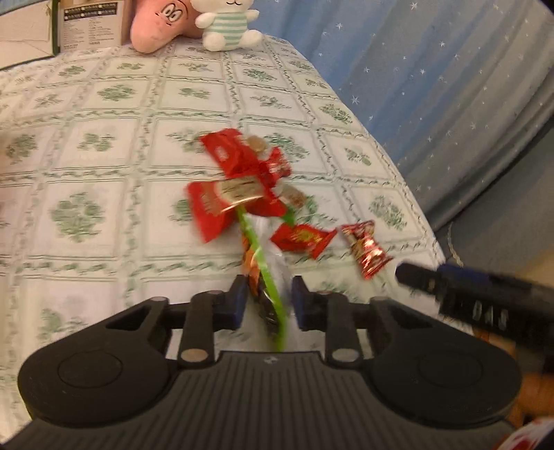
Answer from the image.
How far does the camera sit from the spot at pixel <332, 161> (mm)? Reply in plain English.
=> The spot at pixel <332, 161> appears at a camera distance of 292 millimeters.
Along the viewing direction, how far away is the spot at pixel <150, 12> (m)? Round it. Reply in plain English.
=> The distance from the camera to the spot at pixel <150, 12> is 0.30 meters.
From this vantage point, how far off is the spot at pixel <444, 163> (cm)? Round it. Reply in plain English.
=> In camera coordinates, the spot at pixel <444, 163> has a depth of 86 centimeters.
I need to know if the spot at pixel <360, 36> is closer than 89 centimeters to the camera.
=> yes
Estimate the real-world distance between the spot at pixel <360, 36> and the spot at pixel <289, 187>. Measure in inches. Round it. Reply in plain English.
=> The distance of the spot at pixel <360, 36> from the spot at pixel <289, 187> is about 26 inches.
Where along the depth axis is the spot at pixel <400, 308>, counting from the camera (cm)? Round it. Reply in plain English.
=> The distance between the lens and the spot at pixel <400, 308> is 8 centimeters.
